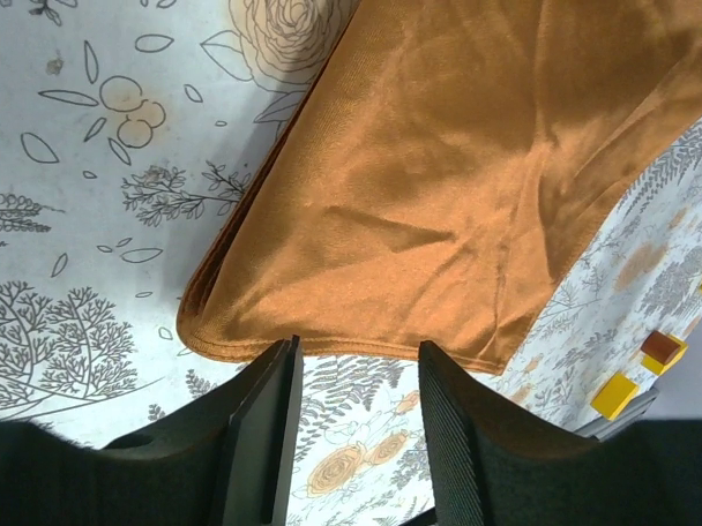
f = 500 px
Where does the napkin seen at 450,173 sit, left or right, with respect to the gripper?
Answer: right
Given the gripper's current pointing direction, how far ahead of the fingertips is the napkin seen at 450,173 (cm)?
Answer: 7.4 cm
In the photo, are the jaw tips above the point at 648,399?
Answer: yes
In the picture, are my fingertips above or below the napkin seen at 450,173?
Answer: below
